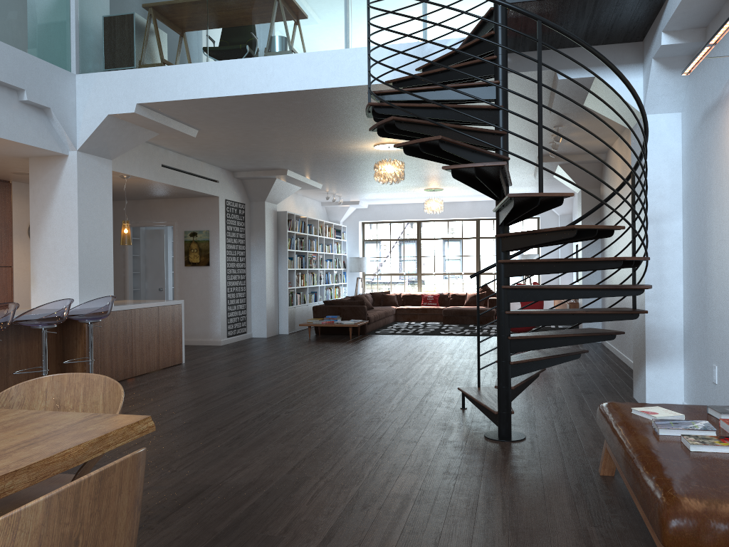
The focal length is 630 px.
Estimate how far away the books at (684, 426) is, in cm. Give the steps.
Edge pixels: (653, 427), (715, 428)
Physical span ≈ 29.7 cm
Span in pixels = √((715 − 653)² + (428 − 427)²) = 62 px
Depth = focal length × physical span / span in pixels = 630 × 29.7 / 62 = 301.8 cm
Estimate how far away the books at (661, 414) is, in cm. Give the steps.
Edge pixels: (631, 413), (681, 413)
Physical span ≈ 26.4 cm
Span in pixels = 681 − 631 = 50 px
Depth = focal length × physical span / span in pixels = 630 × 26.4 / 50 = 332.6 cm
